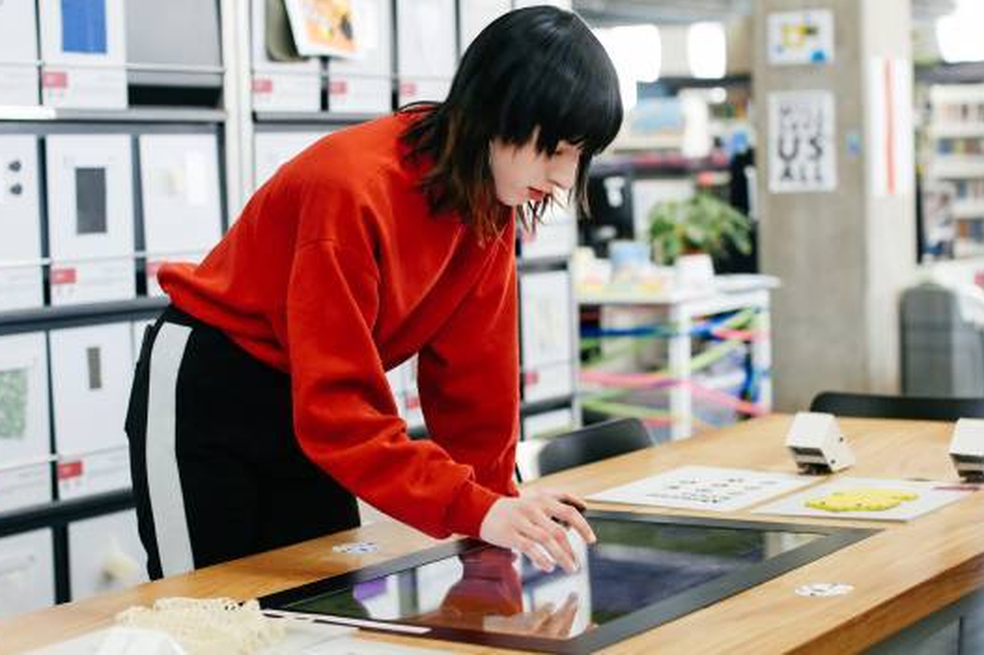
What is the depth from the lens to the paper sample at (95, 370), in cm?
334.0
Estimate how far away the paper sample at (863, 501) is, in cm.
238.7
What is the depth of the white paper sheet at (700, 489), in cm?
253.3
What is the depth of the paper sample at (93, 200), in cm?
331.6
